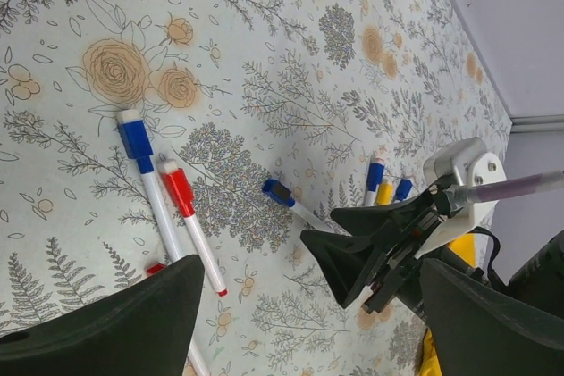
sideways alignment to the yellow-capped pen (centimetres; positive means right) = +8.4
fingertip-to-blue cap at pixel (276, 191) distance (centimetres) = 19.4
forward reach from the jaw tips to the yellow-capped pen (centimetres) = 24.7
